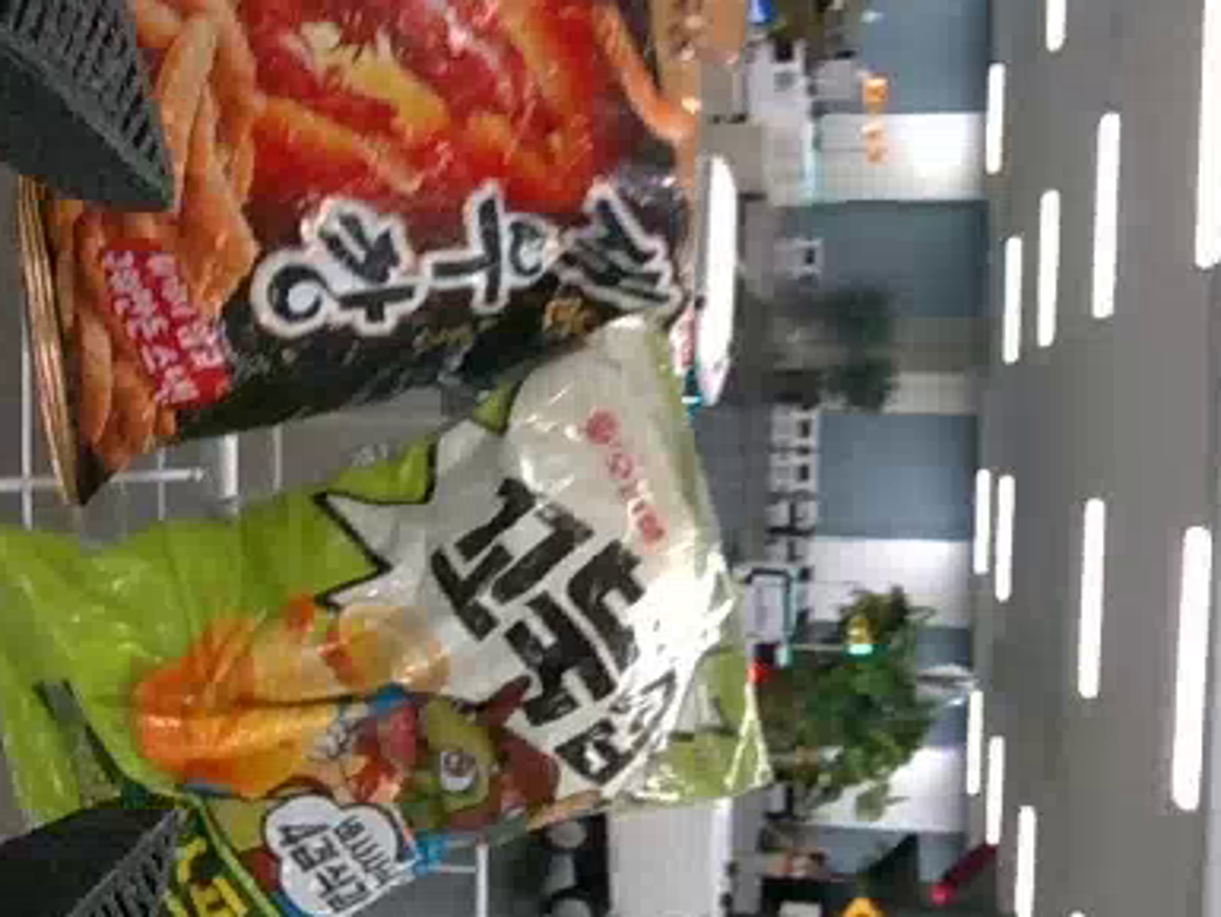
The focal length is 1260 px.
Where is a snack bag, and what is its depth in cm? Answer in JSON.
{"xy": [464, 639], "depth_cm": 36.4}
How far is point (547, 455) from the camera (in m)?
0.374
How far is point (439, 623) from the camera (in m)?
0.363
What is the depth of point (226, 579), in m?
0.371
